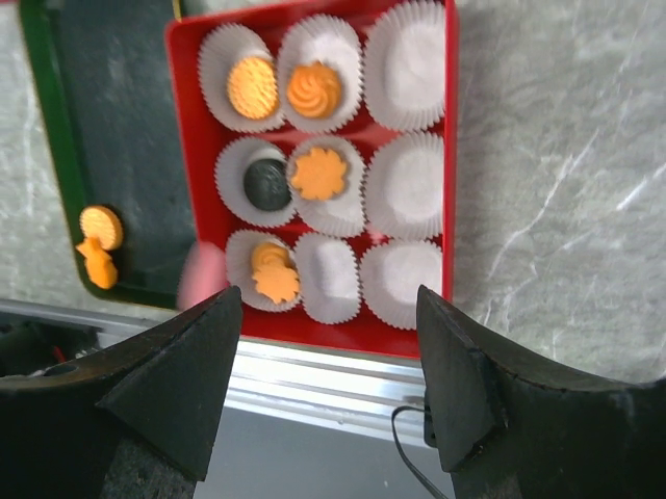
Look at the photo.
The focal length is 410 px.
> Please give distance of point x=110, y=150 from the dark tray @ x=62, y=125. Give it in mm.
about 59 millimetres
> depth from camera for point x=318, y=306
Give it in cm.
about 36.1 centimetres
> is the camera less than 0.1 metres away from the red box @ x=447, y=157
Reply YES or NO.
NO
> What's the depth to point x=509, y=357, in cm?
about 8.4 centimetres
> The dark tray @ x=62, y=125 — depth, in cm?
about 41.7 centimetres
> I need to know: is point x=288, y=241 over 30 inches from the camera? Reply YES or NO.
NO
